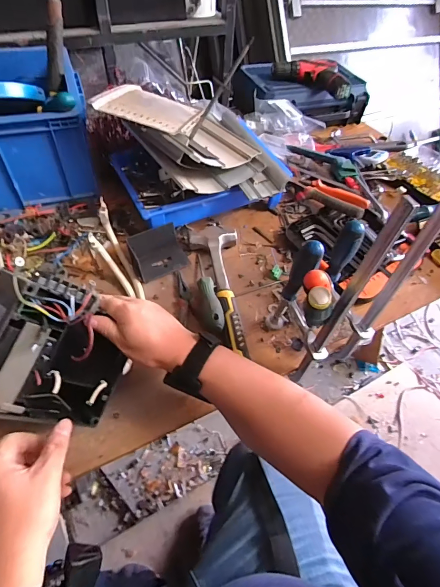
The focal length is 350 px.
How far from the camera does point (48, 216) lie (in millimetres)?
675

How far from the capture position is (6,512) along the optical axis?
0.295 metres

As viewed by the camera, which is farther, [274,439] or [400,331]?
[400,331]

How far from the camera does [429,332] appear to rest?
4.459 feet

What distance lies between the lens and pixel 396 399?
116.9cm

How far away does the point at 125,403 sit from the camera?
483 mm

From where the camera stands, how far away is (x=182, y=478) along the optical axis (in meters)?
1.037

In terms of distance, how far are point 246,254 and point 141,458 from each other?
0.752m

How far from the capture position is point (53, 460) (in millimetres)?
327

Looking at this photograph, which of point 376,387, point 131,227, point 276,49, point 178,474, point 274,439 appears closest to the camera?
point 274,439

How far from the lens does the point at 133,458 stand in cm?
106.1

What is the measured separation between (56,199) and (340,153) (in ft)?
2.192

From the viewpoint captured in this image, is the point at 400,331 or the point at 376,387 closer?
the point at 376,387

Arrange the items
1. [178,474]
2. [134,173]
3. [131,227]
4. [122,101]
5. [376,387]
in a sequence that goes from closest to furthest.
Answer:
[122,101]
[131,227]
[134,173]
[178,474]
[376,387]

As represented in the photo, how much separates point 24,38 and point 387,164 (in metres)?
0.903

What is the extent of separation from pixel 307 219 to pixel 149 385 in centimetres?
44.6

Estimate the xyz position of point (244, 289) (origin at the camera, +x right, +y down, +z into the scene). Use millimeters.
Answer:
(44, -8, 616)

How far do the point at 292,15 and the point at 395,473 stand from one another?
1.816 metres

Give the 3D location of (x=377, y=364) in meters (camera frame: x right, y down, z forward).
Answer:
(0.570, 0.256, 1.266)

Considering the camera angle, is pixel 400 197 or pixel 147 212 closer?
pixel 147 212

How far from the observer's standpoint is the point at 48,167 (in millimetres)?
632

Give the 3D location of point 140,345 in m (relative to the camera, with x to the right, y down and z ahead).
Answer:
(-0.089, 0.057, 0.389)

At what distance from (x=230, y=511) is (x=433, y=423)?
2.779ft
